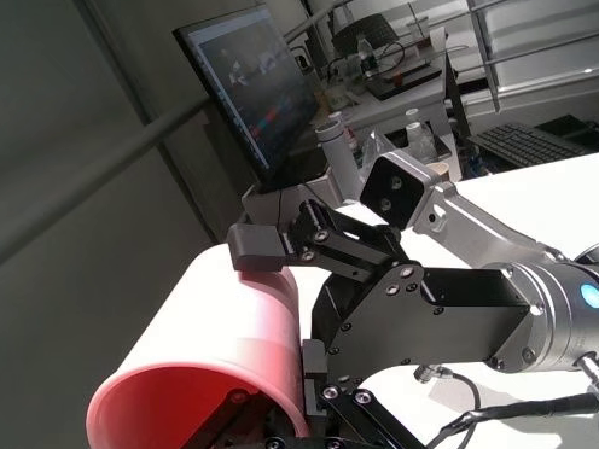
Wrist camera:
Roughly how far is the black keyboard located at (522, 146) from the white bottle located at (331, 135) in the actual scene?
About 51.8 cm
